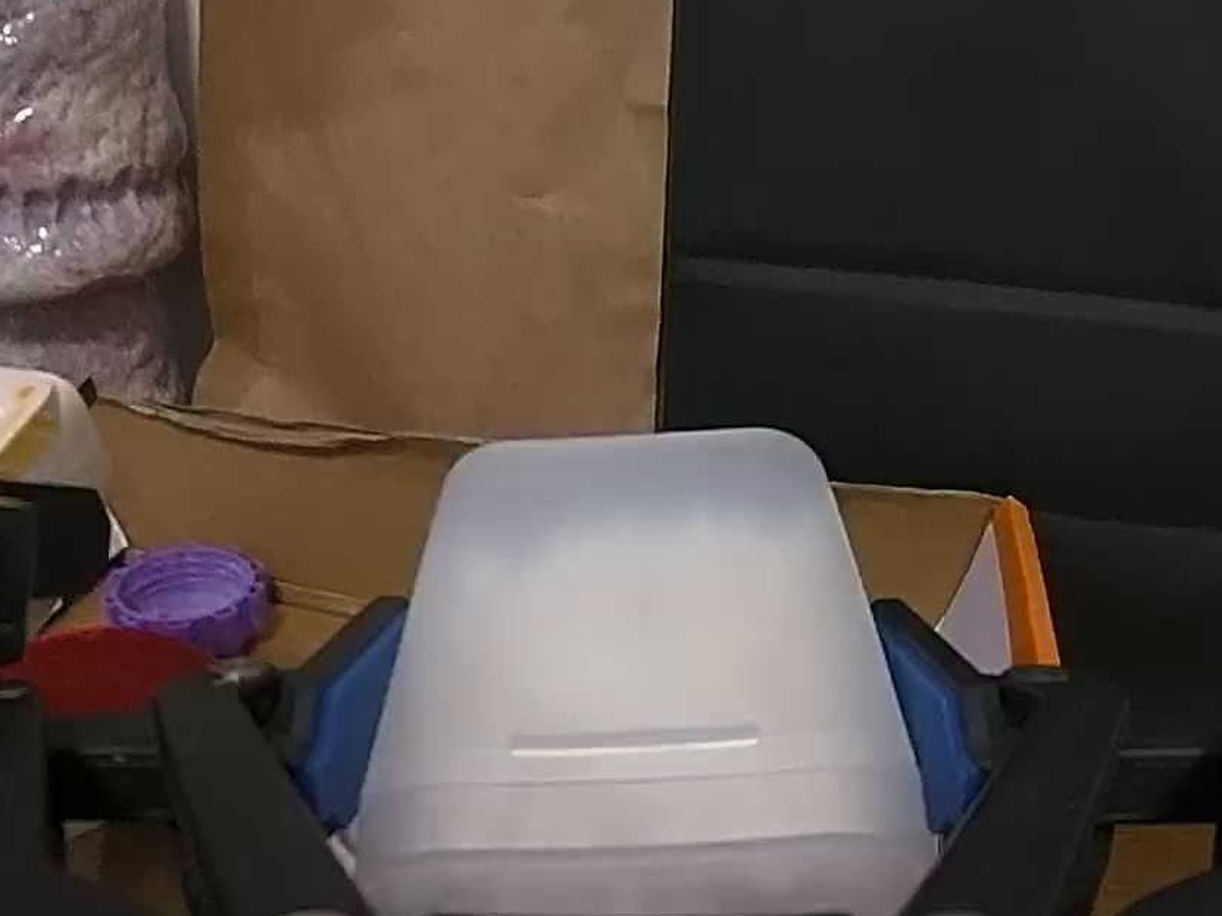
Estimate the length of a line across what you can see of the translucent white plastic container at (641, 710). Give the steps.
Physical span ≈ 4.8 cm
Edge pixels: (388, 692), (890, 688)
Apparent span = √((890 − 388)² + (692 − 688)²) = 502 px
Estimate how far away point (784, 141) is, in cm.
28.3
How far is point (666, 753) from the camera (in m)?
0.089
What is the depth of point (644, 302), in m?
0.342
